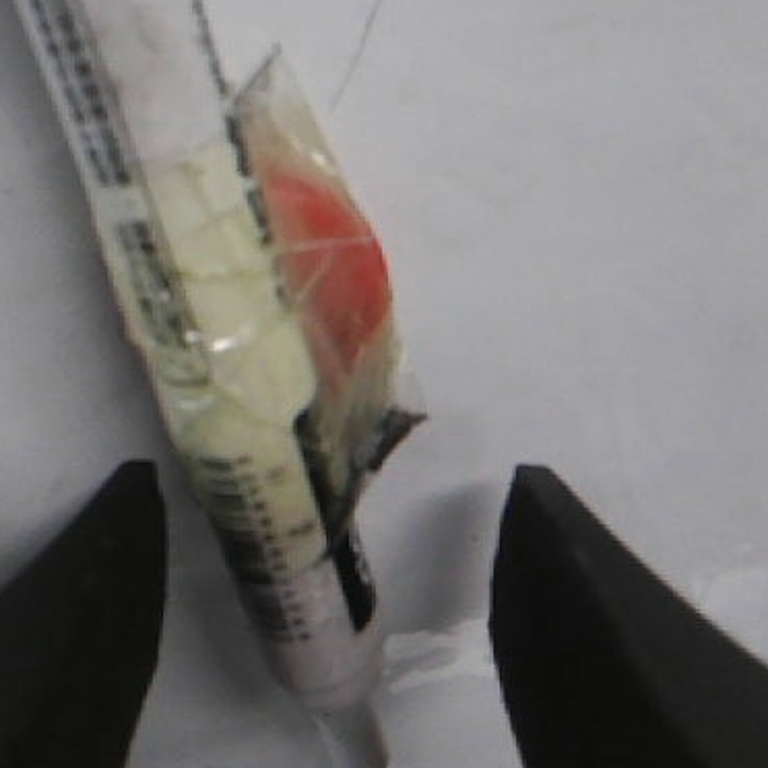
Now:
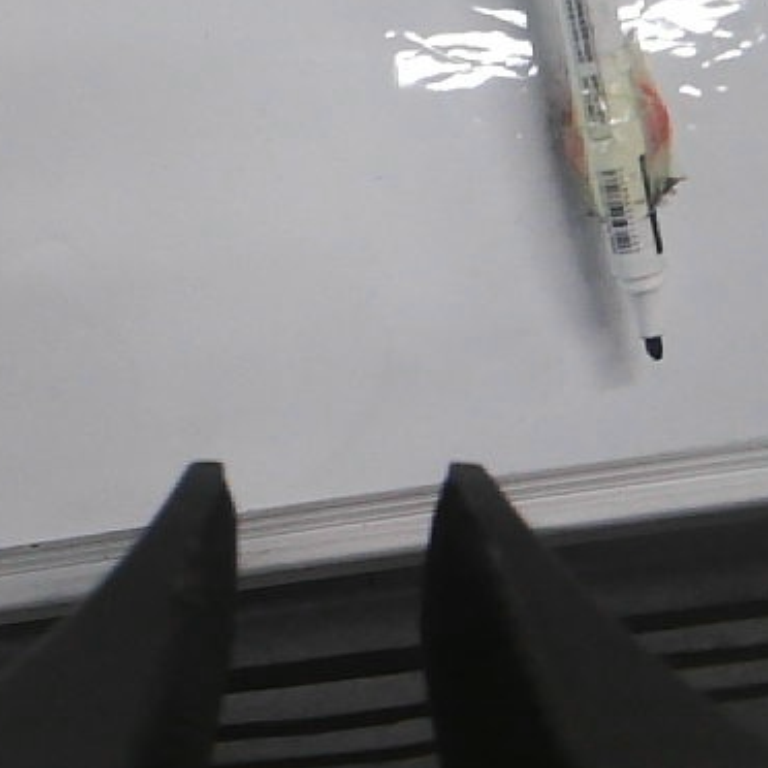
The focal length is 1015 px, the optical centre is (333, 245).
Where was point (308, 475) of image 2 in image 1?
out of view
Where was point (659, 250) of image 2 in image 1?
[362, 622]
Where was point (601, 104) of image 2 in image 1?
[172, 298]
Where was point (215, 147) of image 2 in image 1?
out of view
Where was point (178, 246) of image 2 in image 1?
out of view
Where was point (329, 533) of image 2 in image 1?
out of view
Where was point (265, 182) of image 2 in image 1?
out of view
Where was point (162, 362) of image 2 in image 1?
out of view
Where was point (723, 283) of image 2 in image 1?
hidden
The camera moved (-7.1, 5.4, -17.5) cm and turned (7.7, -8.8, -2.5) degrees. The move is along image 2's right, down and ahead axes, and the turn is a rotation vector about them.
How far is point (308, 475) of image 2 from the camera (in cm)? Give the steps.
In image 1: out of view, so can't triangulate
Estimated depth ≈ 30.6 cm
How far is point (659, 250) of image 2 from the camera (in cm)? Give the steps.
In image 1: (362, 622)
Lens distortion: small
With the camera's turn undone = (362, 622) rotated by (-7.7, 8.8, 2.5) degrees = (506, 799)
Shift in y = 799 − 250 = 549 px
Pixels from centre = 799 − 245 = 554 px
Depth = (focal length × move down − pixels from centre × move ahead) / shift = (1015 × 5.4 − 554 × (-17.5)) / 549 = (5481 − (-9695)) / 549 = 15176 / 549 = 27.6 cm
